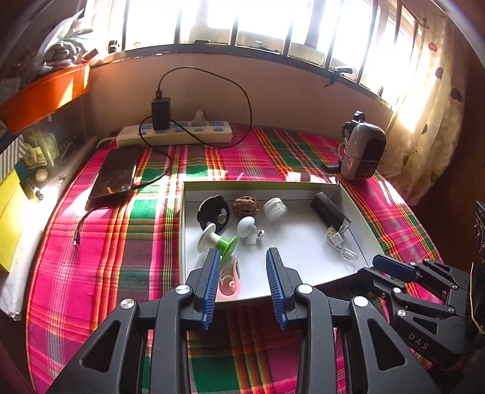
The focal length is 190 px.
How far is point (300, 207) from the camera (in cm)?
27.1
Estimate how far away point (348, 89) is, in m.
0.44
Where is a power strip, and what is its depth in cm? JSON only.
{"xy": [216, 131], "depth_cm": 36.8}
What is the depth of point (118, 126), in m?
0.39
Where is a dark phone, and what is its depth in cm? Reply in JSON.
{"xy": [113, 182], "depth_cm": 23.6}
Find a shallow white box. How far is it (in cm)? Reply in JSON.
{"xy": [299, 235], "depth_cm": 23.4}
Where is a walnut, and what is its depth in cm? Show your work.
Location: (246, 205)
Endpoints: (232, 208), (258, 205)
Span in pixels = √((258 - 232)² + (208 - 205)²) = 26 px
Physical span ≈ 3.1 cm
Distance = focal length × physical span / span in pixels = 190 × 3.1 / 26 = 22.7 cm
